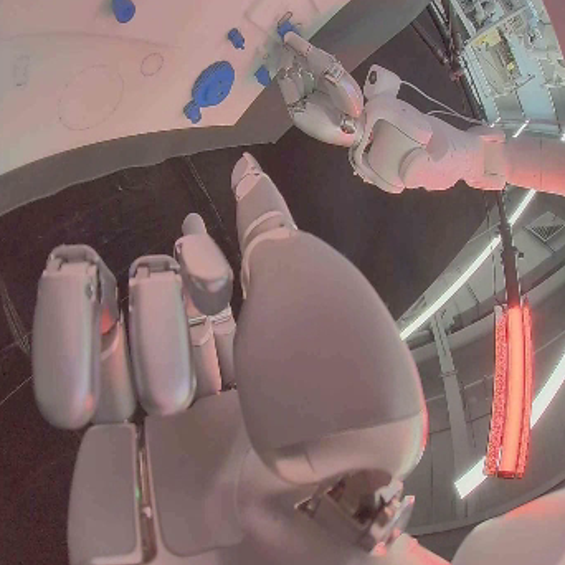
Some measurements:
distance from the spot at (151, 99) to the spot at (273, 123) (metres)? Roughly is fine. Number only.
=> 0.45
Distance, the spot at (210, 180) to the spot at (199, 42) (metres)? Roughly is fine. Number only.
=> 0.82
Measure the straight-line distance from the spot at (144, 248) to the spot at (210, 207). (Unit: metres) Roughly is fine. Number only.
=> 0.35
